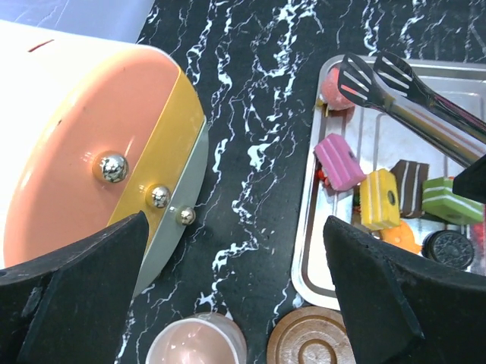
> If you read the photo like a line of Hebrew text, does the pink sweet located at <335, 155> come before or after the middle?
before
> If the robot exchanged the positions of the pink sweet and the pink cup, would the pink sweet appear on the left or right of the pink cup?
left
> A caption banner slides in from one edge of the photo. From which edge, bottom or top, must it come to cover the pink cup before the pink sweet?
bottom
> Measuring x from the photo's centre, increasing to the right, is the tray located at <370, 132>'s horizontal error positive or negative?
positive
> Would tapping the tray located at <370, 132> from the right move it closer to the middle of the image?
yes
